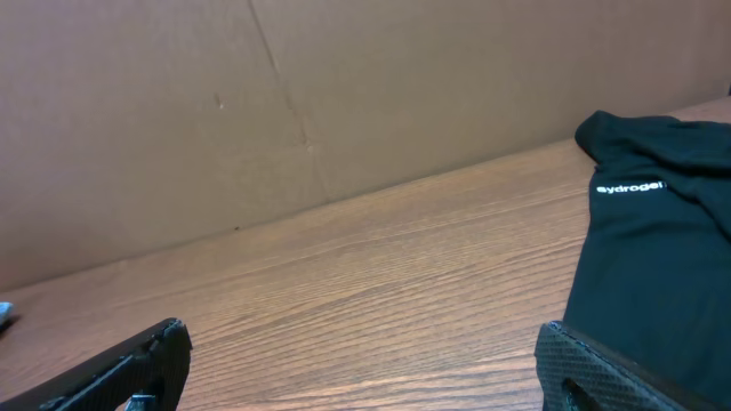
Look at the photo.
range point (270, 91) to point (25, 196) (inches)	19.5
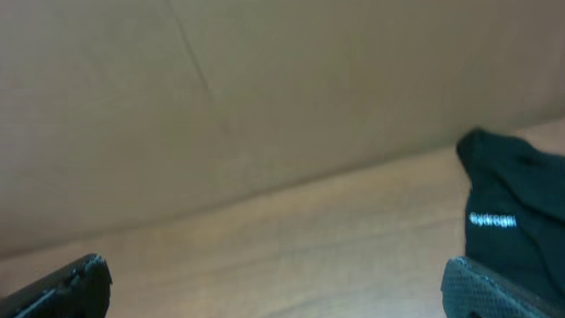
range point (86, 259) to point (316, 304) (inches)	19.5
